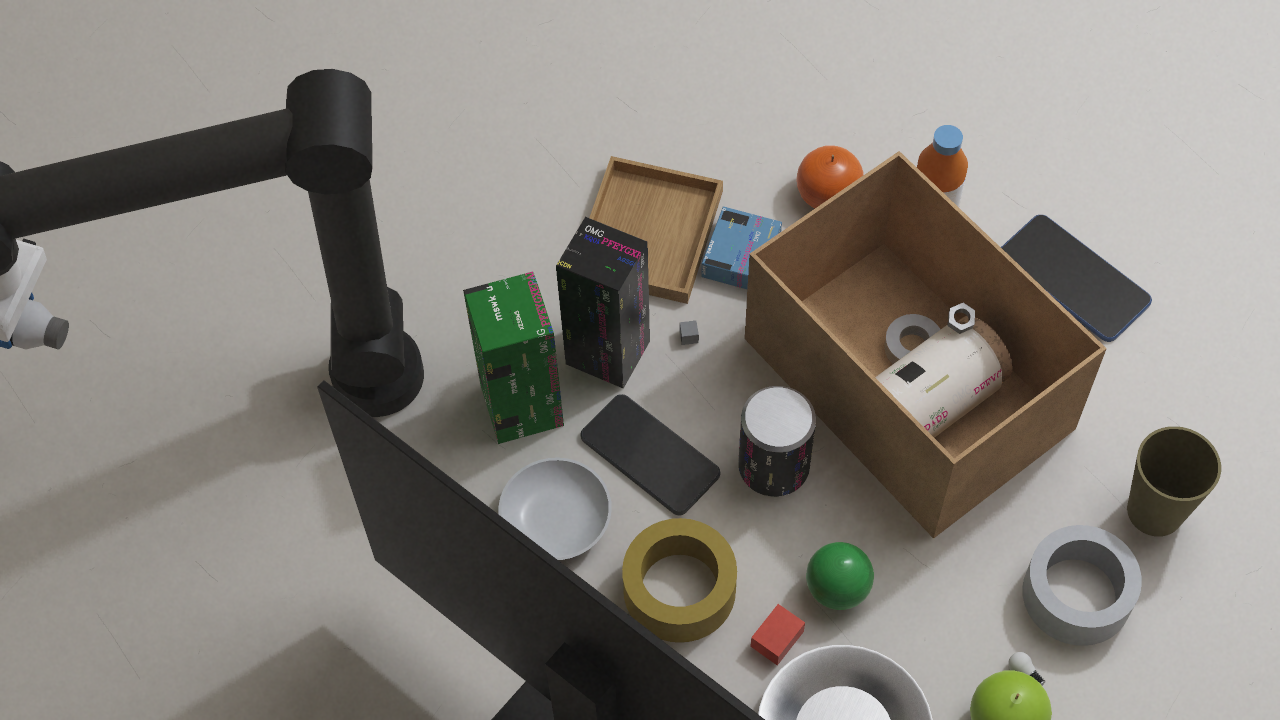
Query: Is the gap between the camera and the surface at (447, 706) smaller than 0.8 m? (yes/no)
Result: no
Query: Is the bottle @ (39, 328) farther from the camera than the surface at (477, 524)? (yes/no)
Result: yes
Query: Camera-to-box @ (736, 245) range in metres?
Result: roughly 2.14 m
Query: Pick the farther one: the surface at (564, 165) or the surface at (534, 303).
Result: the surface at (564, 165)
Query: Straight-line distance, the box @ (736, 245) to the cup @ (1174, 475) in metres?
Result: roughly 0.52 m
Query: How far is the cup @ (1174, 475) from where the picture was taken in metres?
Result: roughly 1.99 m
Query: Quick one: depth of the surface at (284, 338) in metres?
Result: roughly 2.12 m
